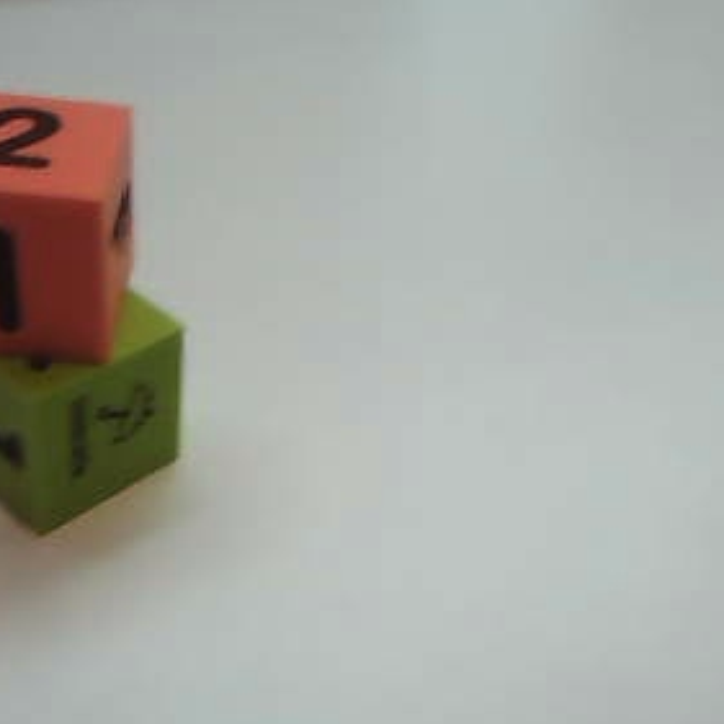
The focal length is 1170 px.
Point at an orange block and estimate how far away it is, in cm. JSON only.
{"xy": [11, 184], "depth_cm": 28.8}
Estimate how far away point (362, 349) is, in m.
0.421
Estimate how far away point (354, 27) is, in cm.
64.4
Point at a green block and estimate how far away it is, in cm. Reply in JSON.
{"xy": [50, 436], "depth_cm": 31.6}
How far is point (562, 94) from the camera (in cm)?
60.7
